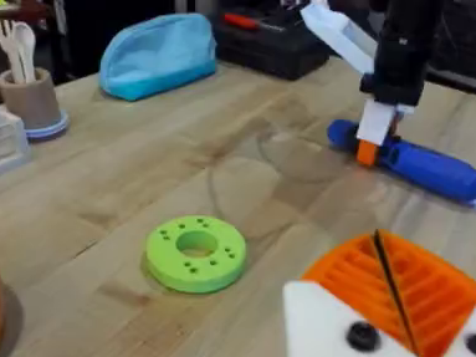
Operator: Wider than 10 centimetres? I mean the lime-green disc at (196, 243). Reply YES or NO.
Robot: NO
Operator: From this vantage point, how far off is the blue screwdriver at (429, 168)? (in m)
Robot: The depth is 0.536 metres.
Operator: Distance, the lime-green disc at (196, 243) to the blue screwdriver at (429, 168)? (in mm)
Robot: Estimated: 295 millimetres.
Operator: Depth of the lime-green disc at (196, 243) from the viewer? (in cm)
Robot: Roughly 42.4 centimetres from the viewpoint.
